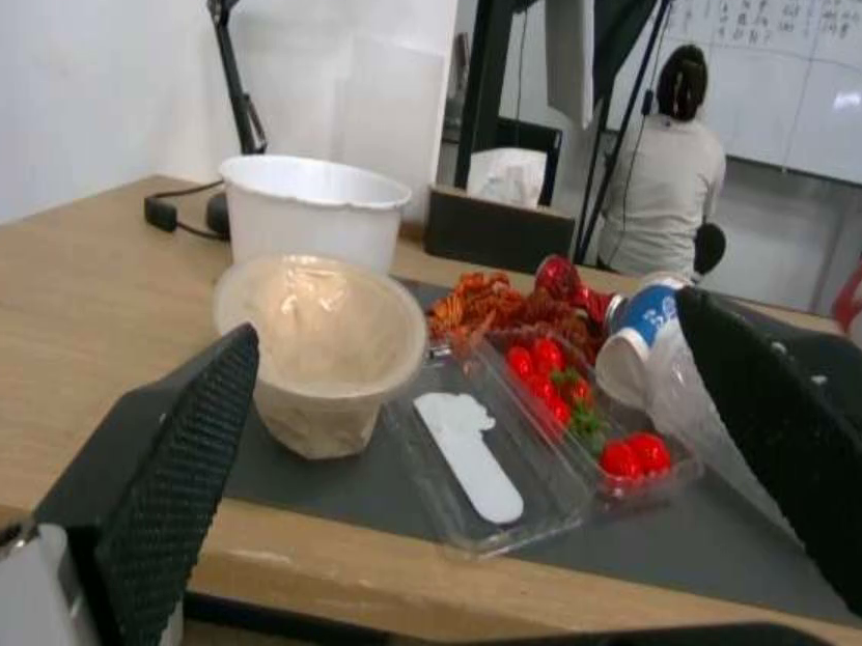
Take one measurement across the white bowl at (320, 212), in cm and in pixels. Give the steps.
True span ≈ 18.2 cm
Edges: (228, 207), (400, 218)
Apparent span = √((400 − 228)² + (218 − 207)²) = 172 px
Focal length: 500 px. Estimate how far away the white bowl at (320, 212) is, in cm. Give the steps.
Distance from the camera = focal length × true span / apparent span = 500 × 18.2 / 172 = 52.9 cm
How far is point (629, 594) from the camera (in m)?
0.284
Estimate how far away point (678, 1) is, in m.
2.394
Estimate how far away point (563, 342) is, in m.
0.486
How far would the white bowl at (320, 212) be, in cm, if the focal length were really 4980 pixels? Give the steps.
Distance from the camera = focal length × true span / apparent span = 4980 × 18.2 / 172 = 527.0 cm
